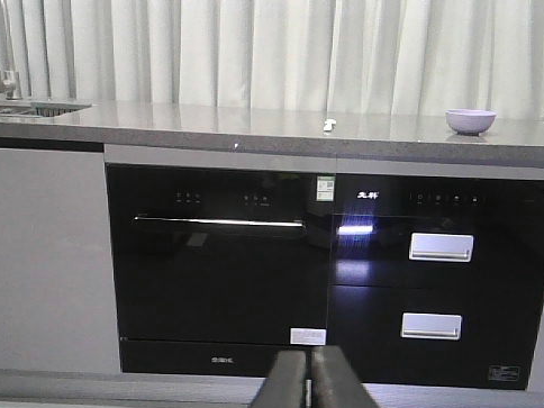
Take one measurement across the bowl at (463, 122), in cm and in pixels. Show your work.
Real span ≈ 11.9 cm
Edge pixels: (446, 122), (493, 122)
Span in pixels = 493 − 446 = 47 px
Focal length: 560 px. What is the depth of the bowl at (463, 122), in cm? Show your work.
Depth = focal length × real span ÷ span in pixels = 560 × 11.9 ÷ 47 = 141.8 cm
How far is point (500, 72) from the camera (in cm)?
193.6
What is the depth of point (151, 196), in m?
1.45
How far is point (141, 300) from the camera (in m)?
1.55
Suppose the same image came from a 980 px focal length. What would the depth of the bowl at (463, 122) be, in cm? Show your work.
Depth = focal length × real span ÷ span in pixels = 980 × 11.9 ÷ 47 = 248.1 cm
